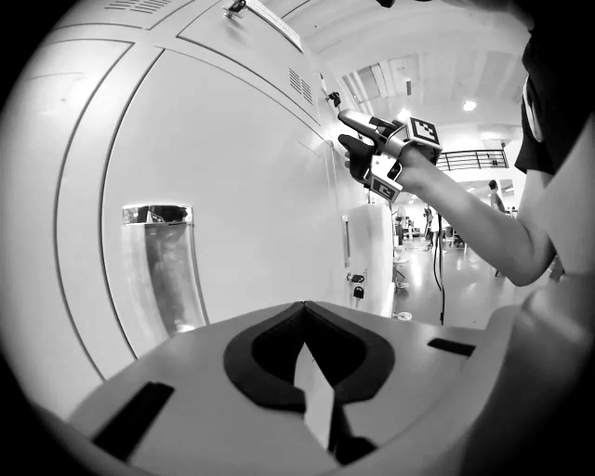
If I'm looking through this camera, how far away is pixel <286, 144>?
16.0cm
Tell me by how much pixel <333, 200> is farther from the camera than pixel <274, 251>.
11.2cm
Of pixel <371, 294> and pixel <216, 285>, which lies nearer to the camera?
pixel <216, 285>
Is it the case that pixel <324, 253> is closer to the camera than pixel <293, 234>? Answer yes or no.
no
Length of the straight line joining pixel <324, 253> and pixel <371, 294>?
43.6cm
